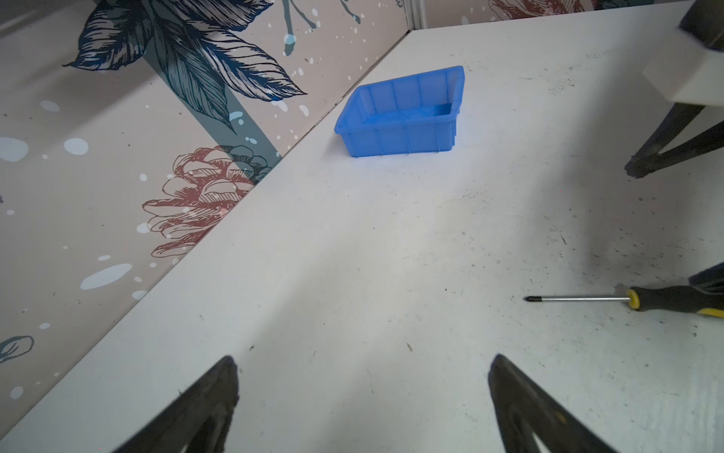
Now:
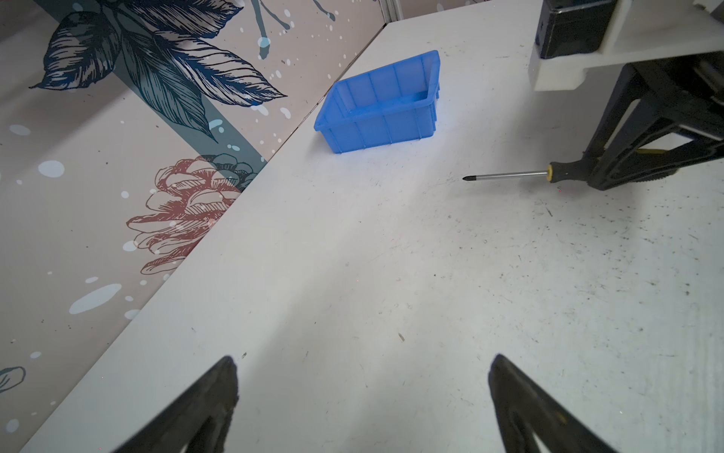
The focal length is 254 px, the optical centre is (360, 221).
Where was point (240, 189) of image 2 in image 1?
[253, 182]
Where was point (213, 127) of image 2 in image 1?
[233, 118]
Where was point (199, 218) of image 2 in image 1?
[212, 206]
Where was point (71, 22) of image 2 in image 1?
[108, 5]
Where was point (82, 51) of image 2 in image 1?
[115, 34]
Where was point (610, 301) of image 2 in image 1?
[618, 334]
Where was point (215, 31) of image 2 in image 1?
[244, 24]
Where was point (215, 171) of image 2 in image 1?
[231, 162]
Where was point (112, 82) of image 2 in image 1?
[141, 67]
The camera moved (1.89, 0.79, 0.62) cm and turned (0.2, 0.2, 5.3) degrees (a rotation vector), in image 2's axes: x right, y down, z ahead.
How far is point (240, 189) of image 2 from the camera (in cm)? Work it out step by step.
Match in image 1: (253, 182)
Lens distortion: small
With the camera's turn undone = (253, 182) rotated by (-0.2, -0.2, -5.3) degrees = (249, 193)
Disparity in x = 249 − 240 = 9 px, too small to triangulate
Depth ≈ 55.8 cm
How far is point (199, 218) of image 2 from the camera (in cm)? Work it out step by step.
Match in image 1: (212, 206)
Lens distortion: small
With the camera's turn undone = (212, 206) rotated by (-0.2, -0.2, -5.3) degrees = (210, 221)
Disparity in x = 210 − 199 = 11 px
Pixels from centre = 210 − 360 = -150 px
Depth = (focal length × move right − pixels from centre × move ahead) ÷ disparity = (254 × 1.89 − (-150) × 0.62) ÷ 11 = (480.06 − (-93)) ÷ 11 = 573.06 ÷ 11 = 52.1 cm
